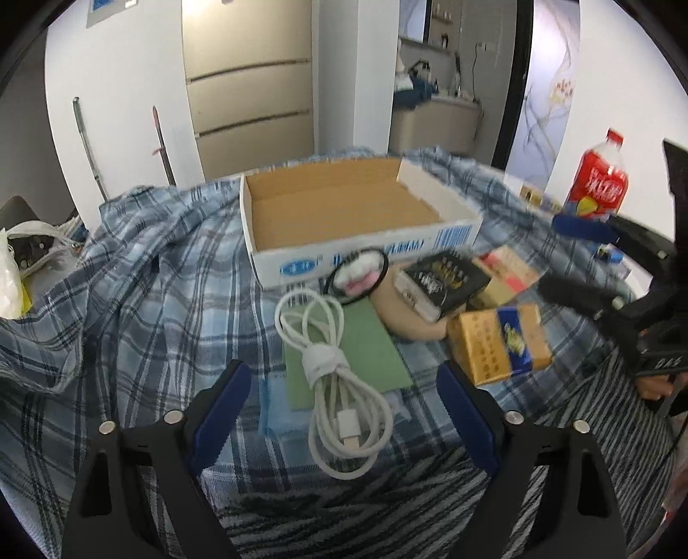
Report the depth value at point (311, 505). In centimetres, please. 10.0
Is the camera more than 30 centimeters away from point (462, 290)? no
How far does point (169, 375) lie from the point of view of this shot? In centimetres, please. 16.6
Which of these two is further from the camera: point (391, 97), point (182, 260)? point (391, 97)
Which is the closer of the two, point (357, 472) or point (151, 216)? point (357, 472)
